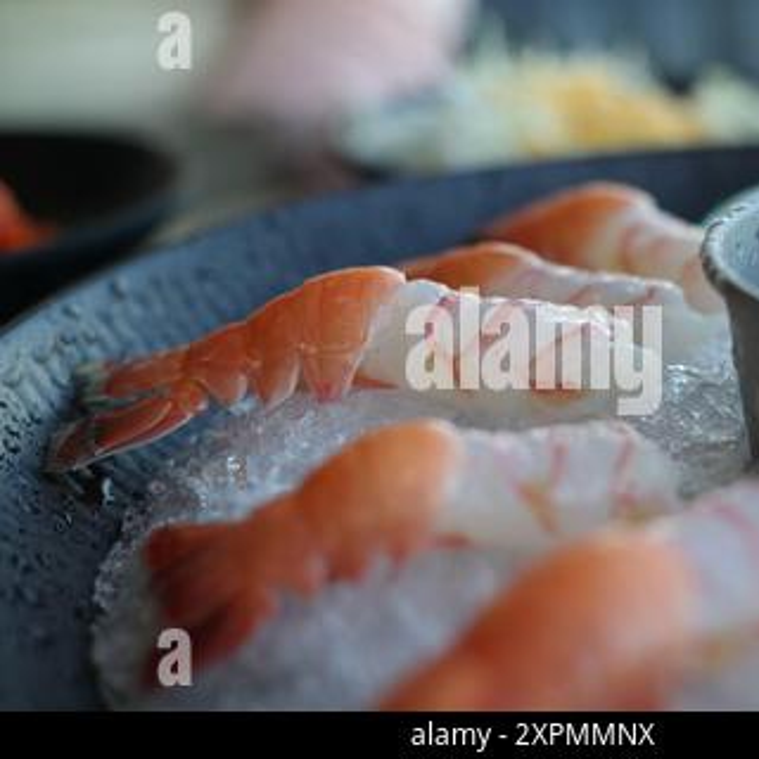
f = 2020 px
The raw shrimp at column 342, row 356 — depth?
Approximately 336 millimetres.
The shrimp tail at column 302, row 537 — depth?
Approximately 281 millimetres.
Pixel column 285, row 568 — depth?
Approximately 280 millimetres.
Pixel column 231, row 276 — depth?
Approximately 392 millimetres.
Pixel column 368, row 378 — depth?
Approximately 339 millimetres.
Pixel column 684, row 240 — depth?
Approximately 382 millimetres.
